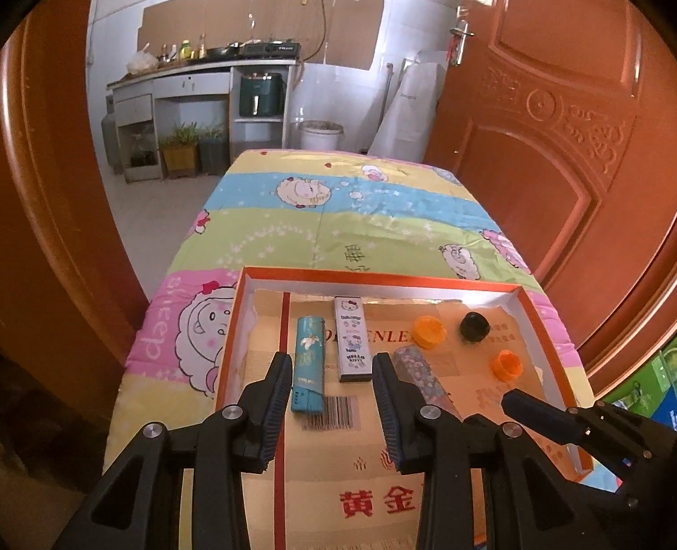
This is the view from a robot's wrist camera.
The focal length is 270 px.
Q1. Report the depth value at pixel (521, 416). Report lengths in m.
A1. 0.12 m

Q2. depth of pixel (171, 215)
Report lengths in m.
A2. 1.25 m

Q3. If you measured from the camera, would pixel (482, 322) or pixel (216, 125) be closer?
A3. pixel (482, 322)

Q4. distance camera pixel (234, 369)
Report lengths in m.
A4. 0.18 m

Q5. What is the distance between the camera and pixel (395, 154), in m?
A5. 1.42 m

